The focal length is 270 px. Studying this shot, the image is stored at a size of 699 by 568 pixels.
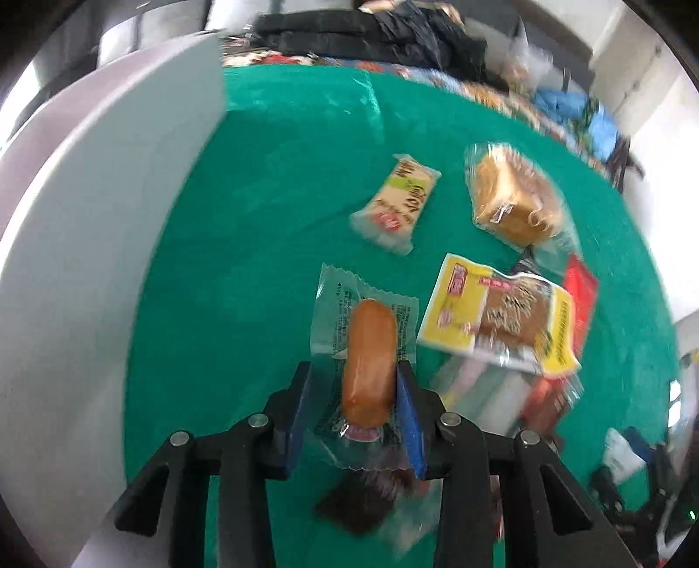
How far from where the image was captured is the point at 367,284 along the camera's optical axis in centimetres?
15.0

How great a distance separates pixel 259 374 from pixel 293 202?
109mm

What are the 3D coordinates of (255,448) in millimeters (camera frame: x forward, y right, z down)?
(64, -27, 42)

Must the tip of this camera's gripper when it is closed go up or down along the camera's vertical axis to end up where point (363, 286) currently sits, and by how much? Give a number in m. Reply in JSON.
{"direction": "up", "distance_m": 0.042}

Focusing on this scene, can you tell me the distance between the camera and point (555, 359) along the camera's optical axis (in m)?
0.114

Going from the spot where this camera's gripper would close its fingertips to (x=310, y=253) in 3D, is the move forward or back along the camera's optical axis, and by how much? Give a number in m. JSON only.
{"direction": "forward", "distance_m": 0.023}

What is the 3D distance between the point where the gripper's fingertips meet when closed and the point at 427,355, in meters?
0.041

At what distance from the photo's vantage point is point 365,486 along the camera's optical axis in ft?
0.337

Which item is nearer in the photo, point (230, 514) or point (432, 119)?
point (230, 514)

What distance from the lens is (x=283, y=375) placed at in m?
0.125

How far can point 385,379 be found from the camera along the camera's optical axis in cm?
10.8

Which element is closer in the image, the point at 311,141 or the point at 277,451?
the point at 277,451

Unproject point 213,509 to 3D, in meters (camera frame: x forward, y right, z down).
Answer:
(0.089, -0.069, 0.103)

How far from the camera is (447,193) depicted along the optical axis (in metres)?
0.197

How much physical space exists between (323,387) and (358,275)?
0.064 meters

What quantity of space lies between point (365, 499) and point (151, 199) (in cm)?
21.4

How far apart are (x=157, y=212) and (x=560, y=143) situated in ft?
2.246

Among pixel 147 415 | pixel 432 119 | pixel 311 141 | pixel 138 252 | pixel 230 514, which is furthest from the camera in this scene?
pixel 432 119

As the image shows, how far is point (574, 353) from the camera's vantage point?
118 millimetres

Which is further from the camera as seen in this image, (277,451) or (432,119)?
(432,119)

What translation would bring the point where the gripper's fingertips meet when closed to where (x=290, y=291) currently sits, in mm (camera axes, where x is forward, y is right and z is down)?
(11, -33, -39)

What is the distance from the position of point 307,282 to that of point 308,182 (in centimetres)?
8.0

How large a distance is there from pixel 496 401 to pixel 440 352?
4.1 cm

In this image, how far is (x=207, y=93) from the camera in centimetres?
16.1

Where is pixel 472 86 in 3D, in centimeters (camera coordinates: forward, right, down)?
(57.2, 36.5, -65.9)

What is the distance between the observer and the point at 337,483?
0.106m

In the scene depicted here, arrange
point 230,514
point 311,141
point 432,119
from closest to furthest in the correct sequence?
point 230,514 < point 311,141 < point 432,119
